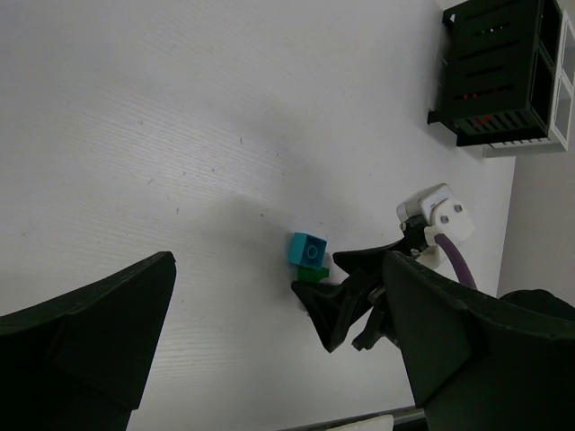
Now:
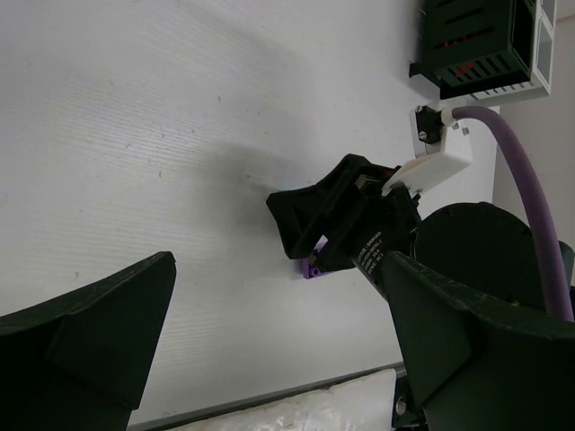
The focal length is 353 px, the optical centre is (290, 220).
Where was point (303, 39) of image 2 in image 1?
[326, 86]
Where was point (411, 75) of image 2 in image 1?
[430, 122]
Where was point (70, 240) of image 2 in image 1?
[86, 269]
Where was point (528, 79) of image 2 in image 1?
[545, 135]
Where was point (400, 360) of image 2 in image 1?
[399, 407]
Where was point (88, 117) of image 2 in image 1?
[116, 153]
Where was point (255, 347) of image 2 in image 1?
[254, 385]
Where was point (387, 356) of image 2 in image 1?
[387, 401]
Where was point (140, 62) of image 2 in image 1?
[170, 103]
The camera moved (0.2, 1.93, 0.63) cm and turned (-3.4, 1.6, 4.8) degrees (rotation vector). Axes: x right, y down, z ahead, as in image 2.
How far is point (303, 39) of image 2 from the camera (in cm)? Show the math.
Same point in image 1: (326, 86)
Lens distortion: small
Corrected for the turn = (326, 86) rotated by (3.4, -1.6, -4.8) degrees = (304, 60)
Disparity in y = 60 - 39 = 21 px
Pixels from centre = 60 - 220 = -160 px
Depth = (focal length * move down - pixels from centre * move ahead) / disparity = (353 * 1.93 - (-160) * 0.63) / 21 = (681.29 - (-100.8)) / 21 = 782.09 / 21 = 37.2 cm
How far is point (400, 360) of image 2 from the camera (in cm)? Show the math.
Same point in image 1: (399, 407)
Lens distortion: small
Corrected for the turn = (399, 407) rotated by (3.4, -1.6, -4.8) degrees = (399, 371)
Disparity in y = 371 - 360 = 11 px
Pixels from centre = 371 - 220 = 151 px
Depth = (focal length * move down - pixels from centre * move ahead) / disparity = (353 * 1.93 - 151 * 0.63) / 11 = (681.29 - 95.13) / 11 = 586.16 / 11 = 53.3 cm
